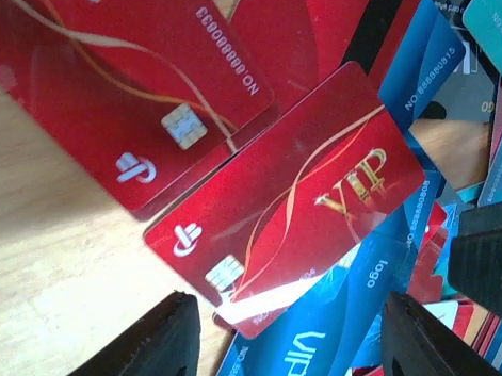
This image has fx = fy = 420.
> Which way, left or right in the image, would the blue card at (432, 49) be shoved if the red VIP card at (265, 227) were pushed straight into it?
right
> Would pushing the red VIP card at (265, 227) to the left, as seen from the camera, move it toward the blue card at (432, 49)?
no
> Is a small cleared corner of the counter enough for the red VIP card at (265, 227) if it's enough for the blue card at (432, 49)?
no
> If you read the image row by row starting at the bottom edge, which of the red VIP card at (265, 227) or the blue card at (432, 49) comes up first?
the red VIP card
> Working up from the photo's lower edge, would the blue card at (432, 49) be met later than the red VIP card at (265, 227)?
yes
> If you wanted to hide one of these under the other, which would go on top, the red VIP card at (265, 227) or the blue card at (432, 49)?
the red VIP card
